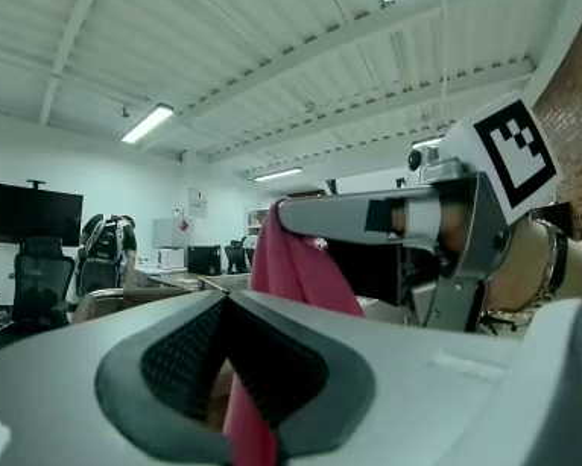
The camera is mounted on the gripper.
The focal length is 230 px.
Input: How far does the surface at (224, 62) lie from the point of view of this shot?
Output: 201 centimetres.
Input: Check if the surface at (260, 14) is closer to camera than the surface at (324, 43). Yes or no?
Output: Yes.
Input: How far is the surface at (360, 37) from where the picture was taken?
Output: 173 centimetres.
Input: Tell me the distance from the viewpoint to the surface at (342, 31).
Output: 177 centimetres.
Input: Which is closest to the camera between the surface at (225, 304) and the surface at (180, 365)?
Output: The surface at (180, 365).
